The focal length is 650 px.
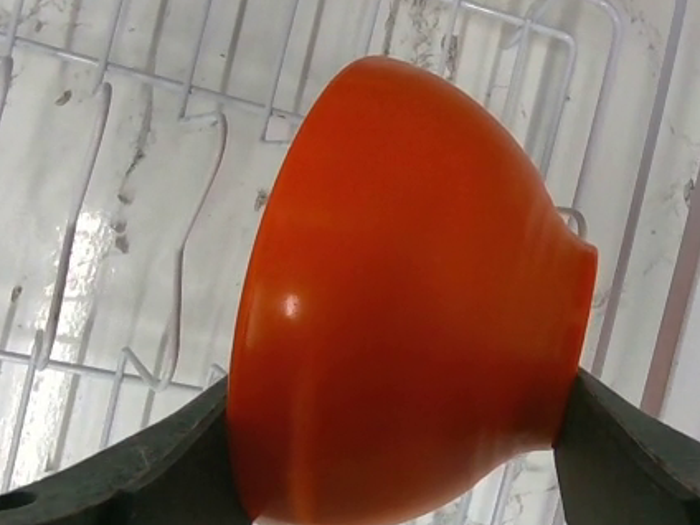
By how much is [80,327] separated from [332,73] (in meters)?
0.144

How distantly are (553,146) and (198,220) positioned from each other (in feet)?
0.503

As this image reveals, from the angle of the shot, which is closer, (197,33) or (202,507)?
(202,507)

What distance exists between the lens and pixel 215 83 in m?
0.268

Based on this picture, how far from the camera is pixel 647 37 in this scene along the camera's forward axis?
28.1 centimetres

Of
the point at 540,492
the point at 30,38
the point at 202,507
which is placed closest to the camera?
the point at 202,507

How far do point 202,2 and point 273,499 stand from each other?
0.216 m

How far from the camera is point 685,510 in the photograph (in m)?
0.069

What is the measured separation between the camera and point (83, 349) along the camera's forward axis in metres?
0.267

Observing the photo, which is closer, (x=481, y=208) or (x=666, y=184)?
(x=481, y=208)

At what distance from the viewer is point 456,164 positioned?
11.7 centimetres

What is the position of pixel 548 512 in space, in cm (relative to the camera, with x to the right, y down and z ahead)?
(9.1, 11.5, 28.4)

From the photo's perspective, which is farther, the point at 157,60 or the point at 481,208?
the point at 157,60

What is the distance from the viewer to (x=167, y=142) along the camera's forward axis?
26.7 centimetres

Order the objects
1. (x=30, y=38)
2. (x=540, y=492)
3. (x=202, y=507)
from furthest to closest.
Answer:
(x=540, y=492), (x=30, y=38), (x=202, y=507)

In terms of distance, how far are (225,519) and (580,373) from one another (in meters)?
0.072

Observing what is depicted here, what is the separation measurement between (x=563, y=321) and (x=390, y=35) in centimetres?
18.6

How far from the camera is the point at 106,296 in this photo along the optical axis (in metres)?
0.267

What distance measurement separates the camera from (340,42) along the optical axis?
10.66 inches

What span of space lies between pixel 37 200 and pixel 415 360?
0.207 metres

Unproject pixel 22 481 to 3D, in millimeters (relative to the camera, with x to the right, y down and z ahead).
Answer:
(-130, 87, 266)

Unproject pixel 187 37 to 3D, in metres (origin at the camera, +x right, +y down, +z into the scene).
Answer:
(-0.064, -0.089, 0.266)

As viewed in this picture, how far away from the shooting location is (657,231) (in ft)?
0.931
